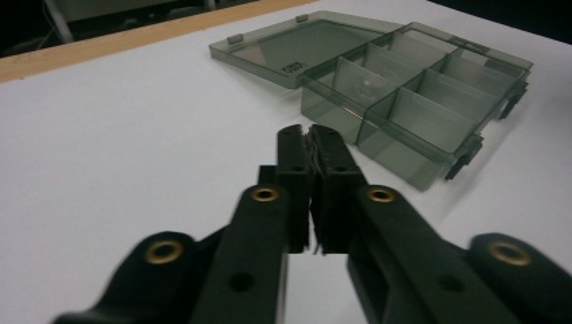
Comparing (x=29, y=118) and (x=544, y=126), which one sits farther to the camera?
(x=544, y=126)

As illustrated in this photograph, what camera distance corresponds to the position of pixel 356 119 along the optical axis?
0.221 meters

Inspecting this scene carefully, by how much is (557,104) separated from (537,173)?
13.8 cm

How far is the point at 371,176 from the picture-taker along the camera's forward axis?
0.723 ft

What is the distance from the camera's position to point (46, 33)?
141.1cm

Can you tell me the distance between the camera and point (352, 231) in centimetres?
7.9

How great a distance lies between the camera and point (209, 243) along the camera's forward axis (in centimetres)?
6.7

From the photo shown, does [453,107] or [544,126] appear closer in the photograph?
[453,107]

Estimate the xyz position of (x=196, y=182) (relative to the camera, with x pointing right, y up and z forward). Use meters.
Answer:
(-0.062, -0.015, 0.205)

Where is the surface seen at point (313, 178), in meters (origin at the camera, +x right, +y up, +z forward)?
(0.009, -0.005, 0.090)

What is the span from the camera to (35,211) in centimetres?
18.0

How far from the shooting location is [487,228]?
0.194 metres

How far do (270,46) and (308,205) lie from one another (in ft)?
1.014

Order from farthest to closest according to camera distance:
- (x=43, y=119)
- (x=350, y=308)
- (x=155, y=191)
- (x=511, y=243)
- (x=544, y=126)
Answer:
(x=544, y=126) > (x=43, y=119) > (x=155, y=191) > (x=350, y=308) > (x=511, y=243)

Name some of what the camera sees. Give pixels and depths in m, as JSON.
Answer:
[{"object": "box", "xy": [432, 115], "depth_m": 0.226}]

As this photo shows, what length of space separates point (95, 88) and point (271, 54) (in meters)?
0.184

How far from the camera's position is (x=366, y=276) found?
7.2 centimetres
